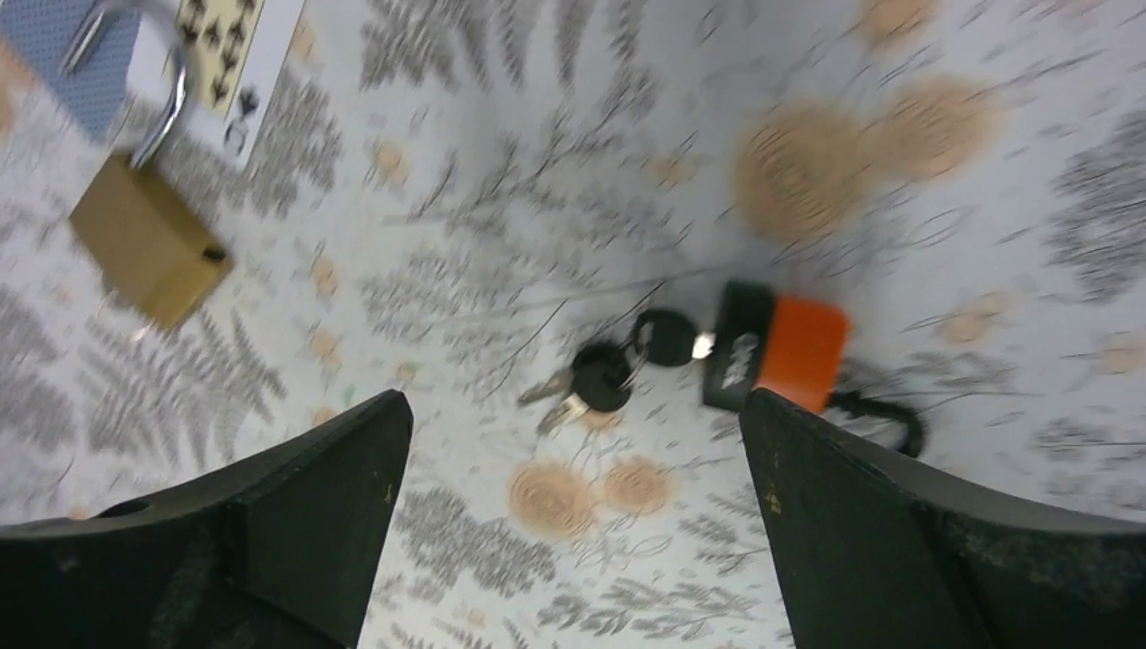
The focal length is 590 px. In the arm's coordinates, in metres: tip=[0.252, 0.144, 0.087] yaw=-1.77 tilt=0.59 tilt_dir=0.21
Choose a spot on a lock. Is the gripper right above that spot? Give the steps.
Lock: pixel (157, 250)
Spot straight below the gripper: (633, 307)
Offset right in the image ~ -0.206 m
Offset up in the image ~ 0.016 m
Image right, in the arm's axes = (cos(yaw), sin(yaw)) = (cos(-1.77), sin(-1.77)) = (-0.198, -0.980)
Image up, in the arm's axes = (-sin(yaw), cos(yaw)) = (0.980, -0.198)
Move = offset right * image right + offset up * image up = -0.206 * (-0.198, -0.980) + 0.016 * (0.980, -0.198) = (0.056, 0.199) m
Target = tip + move = (0.252, 0.144) + (0.056, 0.199) = (0.308, 0.343) m
Distance to move = sqrt(0.056**2 + 0.199**2) = 0.207 m
Lined up (within 0.02 m)? 0.207 >= 0.02, so no
